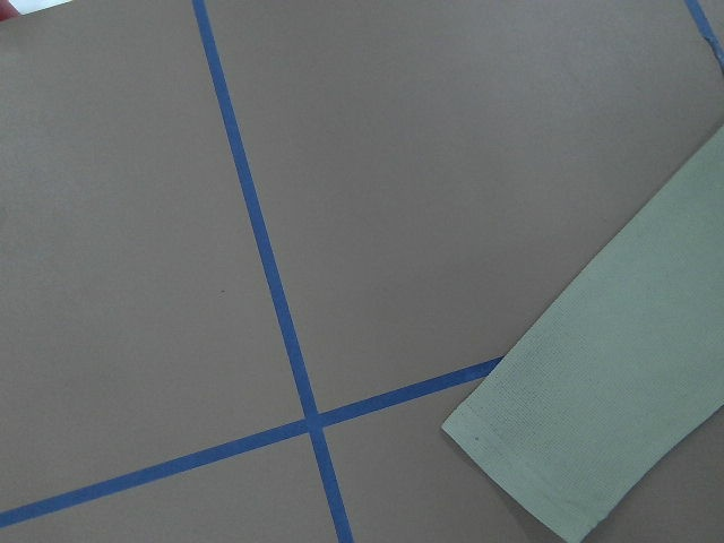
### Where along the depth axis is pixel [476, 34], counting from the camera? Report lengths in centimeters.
43.6

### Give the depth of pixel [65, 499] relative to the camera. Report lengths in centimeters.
37.1

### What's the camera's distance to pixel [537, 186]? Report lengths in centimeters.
41.0

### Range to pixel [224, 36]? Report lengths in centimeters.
43.9

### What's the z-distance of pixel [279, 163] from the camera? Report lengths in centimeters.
41.7

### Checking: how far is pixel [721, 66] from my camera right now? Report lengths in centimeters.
42.7

